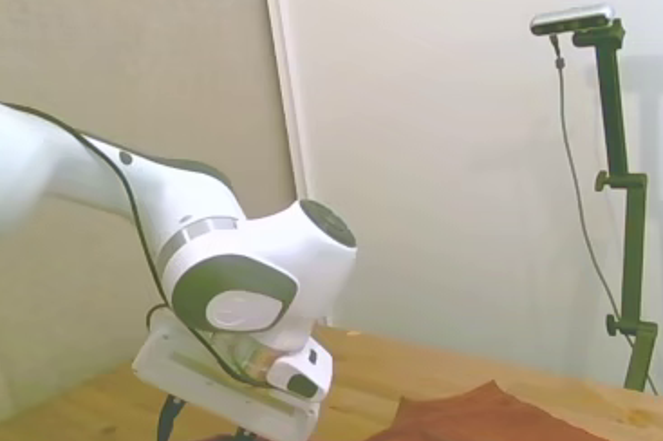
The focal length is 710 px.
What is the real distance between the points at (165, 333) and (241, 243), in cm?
16.6
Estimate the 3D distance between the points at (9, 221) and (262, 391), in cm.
34.1
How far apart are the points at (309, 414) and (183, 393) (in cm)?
13.4
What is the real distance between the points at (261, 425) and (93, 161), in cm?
32.8
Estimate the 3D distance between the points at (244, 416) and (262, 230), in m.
0.232
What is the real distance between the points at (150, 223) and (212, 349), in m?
0.149
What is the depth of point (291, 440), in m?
0.759
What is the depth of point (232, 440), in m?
0.772
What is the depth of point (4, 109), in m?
0.489
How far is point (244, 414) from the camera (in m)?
0.749
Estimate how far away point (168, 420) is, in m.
0.766
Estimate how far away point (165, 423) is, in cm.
76.8
